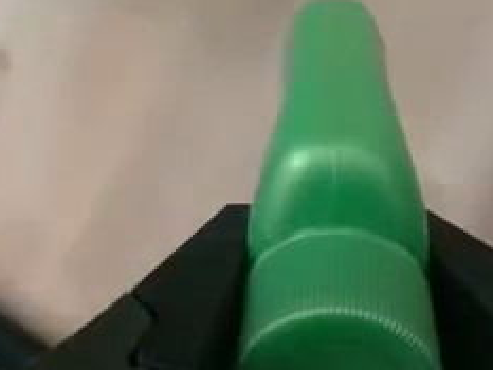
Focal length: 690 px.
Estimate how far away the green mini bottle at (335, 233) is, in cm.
8.7
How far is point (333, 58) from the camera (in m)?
0.122
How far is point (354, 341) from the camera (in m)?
0.070
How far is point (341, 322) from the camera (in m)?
0.070
